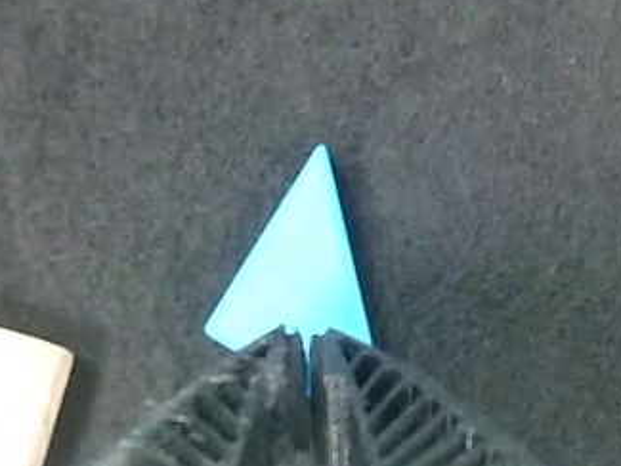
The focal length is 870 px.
Query: depth of pixel (402, 230)
Result: About 0.145 m.
Query: How far into the scene is pixel (42, 360), counting from the camera?
Result: About 0.145 m.
Query: Give the depth of pixel (218, 426) relative to the camera.
Result: About 0.108 m.
Query: Depth reading at pixel (528, 384)?
Result: About 0.145 m.
